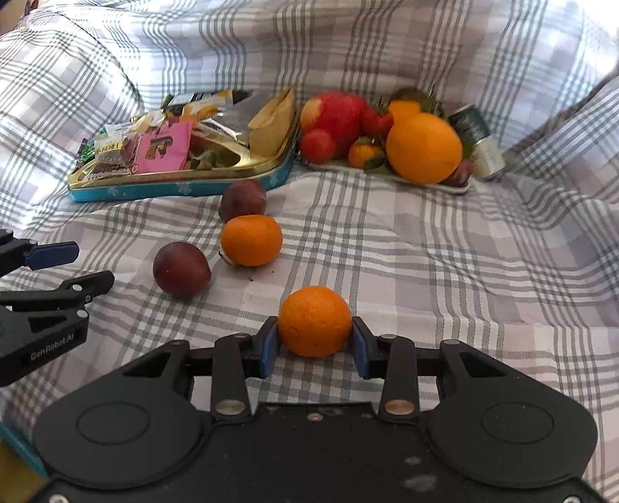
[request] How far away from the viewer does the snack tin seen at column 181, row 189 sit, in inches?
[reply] 9.8 in
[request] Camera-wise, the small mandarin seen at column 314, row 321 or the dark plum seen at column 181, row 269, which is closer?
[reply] The small mandarin
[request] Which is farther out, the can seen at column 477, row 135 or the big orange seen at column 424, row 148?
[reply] The can
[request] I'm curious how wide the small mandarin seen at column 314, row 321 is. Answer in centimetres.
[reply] 3.4 cm
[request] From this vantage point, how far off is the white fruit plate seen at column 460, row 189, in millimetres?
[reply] 261 mm
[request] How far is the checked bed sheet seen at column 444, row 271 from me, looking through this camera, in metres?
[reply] 0.195 m
